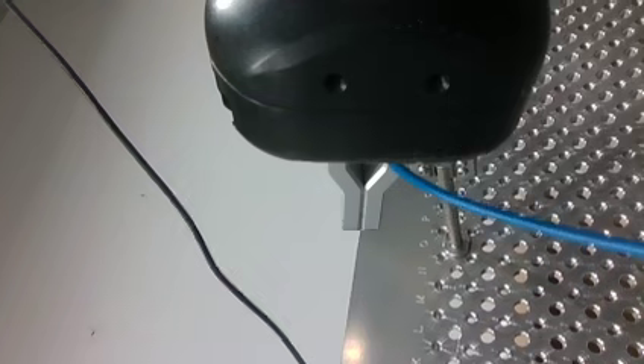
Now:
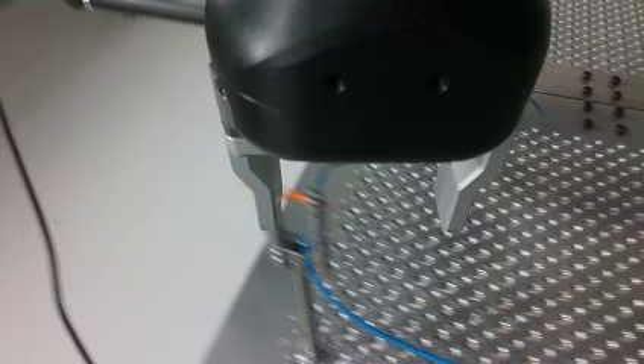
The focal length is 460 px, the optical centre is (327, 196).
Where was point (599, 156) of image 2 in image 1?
out of view
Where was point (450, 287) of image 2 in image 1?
[582, 142]
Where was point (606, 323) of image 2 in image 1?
out of view
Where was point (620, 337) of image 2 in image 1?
out of view
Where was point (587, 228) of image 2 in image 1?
out of view
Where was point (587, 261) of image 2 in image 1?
out of view
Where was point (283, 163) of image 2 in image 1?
hidden
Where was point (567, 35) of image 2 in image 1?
out of view
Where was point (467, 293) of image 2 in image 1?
[603, 143]
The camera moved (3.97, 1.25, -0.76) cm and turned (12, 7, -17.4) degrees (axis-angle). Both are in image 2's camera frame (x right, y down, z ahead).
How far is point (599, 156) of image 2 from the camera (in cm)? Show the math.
Same point in image 1: out of view, so can't triangulate
Depth by eye ≈ 44.4 cm
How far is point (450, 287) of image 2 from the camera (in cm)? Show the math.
Same point in image 1: (582, 142)
Lens distortion: small
Without the rotation = (582, 142) rotated by (-12, -7, 17.4) degrees = (506, 305)
Parallax in x = 506 − 450 = 56 px
Pixels from centre = 506 − 327 = 179 px
Depth = (focal length × move right − pixels from centre × move ahead) ÷ parallax = (460 × 3.97 − 179 × (-0.76)) ÷ 56 = (1826.2 − (-136.04)) ÷ 56 = 1962.24 ÷ 56 = 35.0 cm
